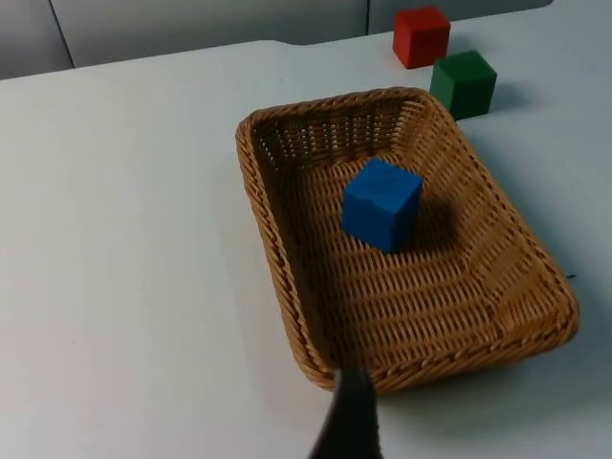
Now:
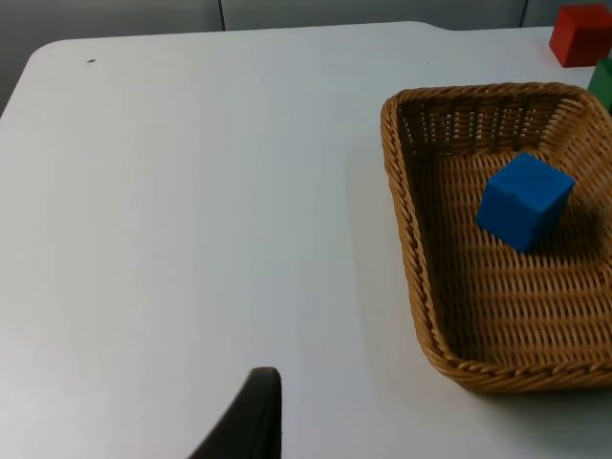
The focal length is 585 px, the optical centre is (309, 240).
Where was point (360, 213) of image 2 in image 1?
[232, 237]
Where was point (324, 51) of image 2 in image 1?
[177, 78]
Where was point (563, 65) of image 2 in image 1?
[407, 67]
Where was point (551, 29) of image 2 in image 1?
[392, 34]
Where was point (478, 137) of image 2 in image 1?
[335, 147]
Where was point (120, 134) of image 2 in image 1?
out of view
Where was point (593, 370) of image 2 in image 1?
[458, 357]
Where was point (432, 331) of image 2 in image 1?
[307, 346]
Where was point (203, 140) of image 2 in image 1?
[58, 185]
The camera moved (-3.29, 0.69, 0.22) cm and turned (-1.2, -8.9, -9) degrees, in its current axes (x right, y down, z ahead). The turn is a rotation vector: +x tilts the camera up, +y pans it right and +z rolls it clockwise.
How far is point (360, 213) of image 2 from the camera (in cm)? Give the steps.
Match in image 1: (232, 237)
Lens distortion: small
With the camera's turn undone = (232, 237) rotated by (1.2, 8.9, 9) degrees = (325, 220)
Shift in x = 325 - 360 = -35 px
Pixels from centre = 325 - 309 = 16 px
Depth = (focal length * move right - pixels from centre * move ahead) / shift = (585 * (-3.29) - 16 * 0.22) / (-35) = (-1924.65 - 3.52) / (-35) = -1928.17 / (-35) = 55.1 cm
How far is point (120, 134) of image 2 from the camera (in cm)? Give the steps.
Match in image 1: out of view, so can't triangulate
Depth ~ 62.8 cm
